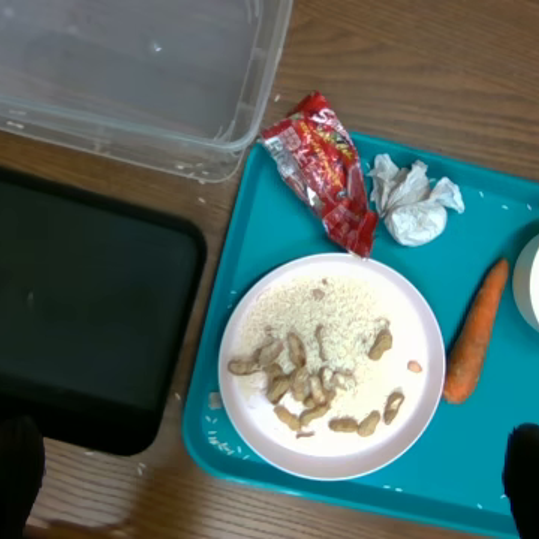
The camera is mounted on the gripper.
The gripper's remaining advance to be level with the carrot at x=469, y=352 is 25.8 cm.
The plate at x=331, y=455 lies ahead of the gripper tips, along the gripper axis, by 22.7 cm.
The arm brings its fingertips to the teal tray at x=439, y=488 by translating the gripper 14.4 cm right, 28.6 cm down and 22.7 cm forward.
To line up with the carrot at x=469, y=352, the gripper must shift right.
Lining my fingers up with the red wrapper at x=309, y=144 takes a sideways move of 2.6 cm right.
